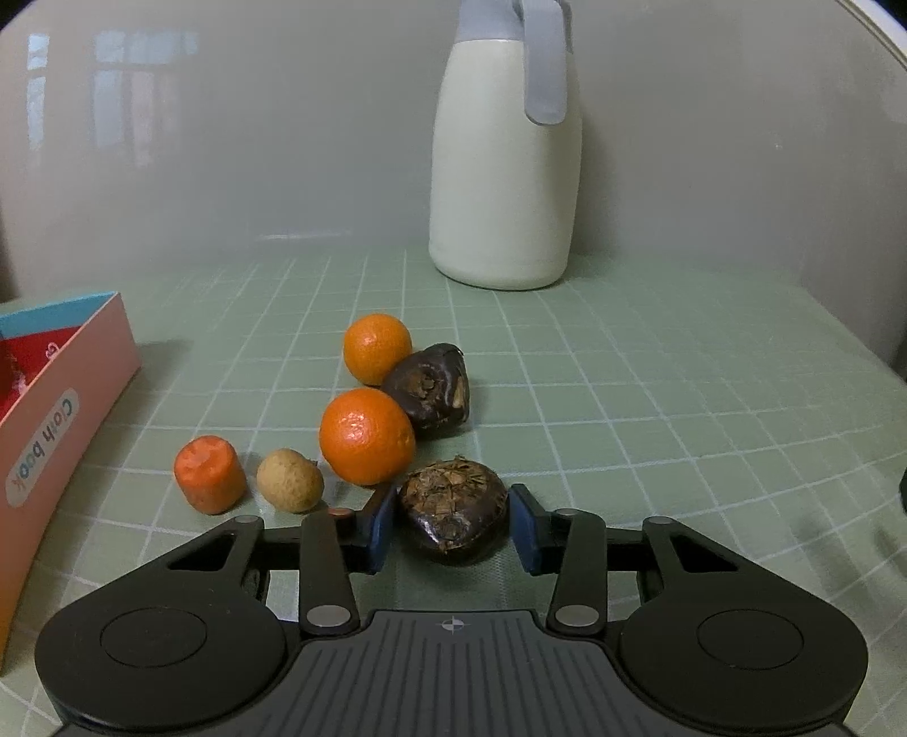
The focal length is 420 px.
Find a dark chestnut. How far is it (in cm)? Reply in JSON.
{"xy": [431, 389], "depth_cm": 19.5}
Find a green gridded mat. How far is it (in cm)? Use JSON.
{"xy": [651, 397], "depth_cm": 23.8}
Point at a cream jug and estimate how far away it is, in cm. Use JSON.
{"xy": [501, 170], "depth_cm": 28.5}
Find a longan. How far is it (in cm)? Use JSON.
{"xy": [290, 479], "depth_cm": 15.0}
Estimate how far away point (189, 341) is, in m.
0.271
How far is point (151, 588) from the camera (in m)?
0.057
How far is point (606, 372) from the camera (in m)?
0.258
